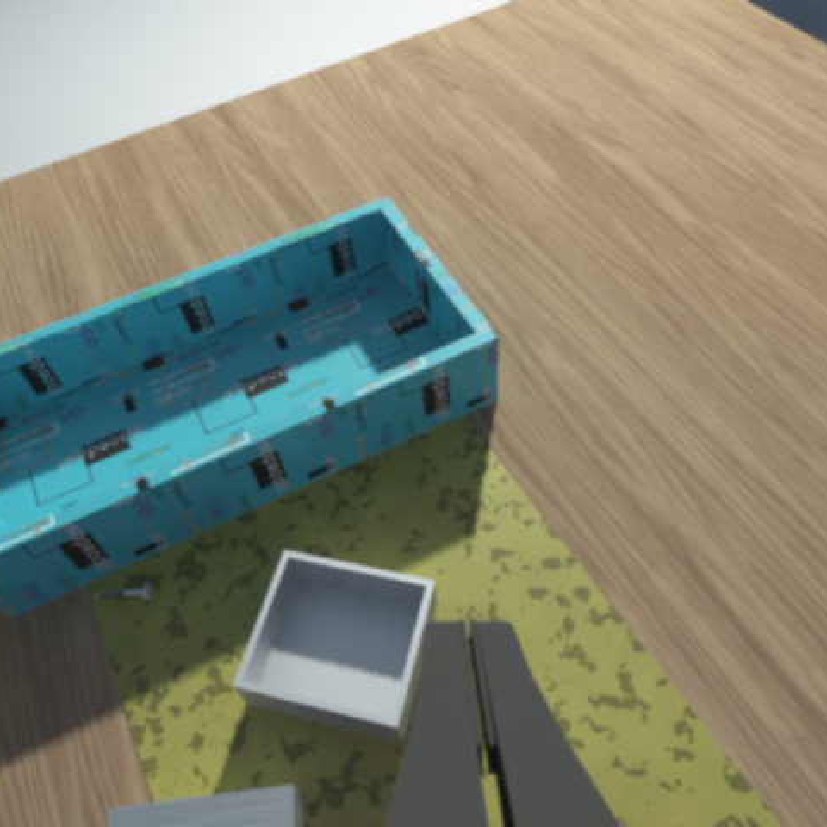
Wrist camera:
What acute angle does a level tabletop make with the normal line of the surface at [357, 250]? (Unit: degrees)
0
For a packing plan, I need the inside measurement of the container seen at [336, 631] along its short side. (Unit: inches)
2.2
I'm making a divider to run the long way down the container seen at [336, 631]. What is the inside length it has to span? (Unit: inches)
2.4
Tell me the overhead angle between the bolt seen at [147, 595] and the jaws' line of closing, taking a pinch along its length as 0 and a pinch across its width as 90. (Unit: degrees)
2
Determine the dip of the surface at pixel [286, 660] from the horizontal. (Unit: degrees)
0
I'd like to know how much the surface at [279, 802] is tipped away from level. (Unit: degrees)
0
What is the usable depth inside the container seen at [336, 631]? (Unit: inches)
0.8
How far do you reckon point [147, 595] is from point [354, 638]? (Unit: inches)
3.8
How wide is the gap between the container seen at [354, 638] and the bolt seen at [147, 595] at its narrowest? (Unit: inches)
2.4
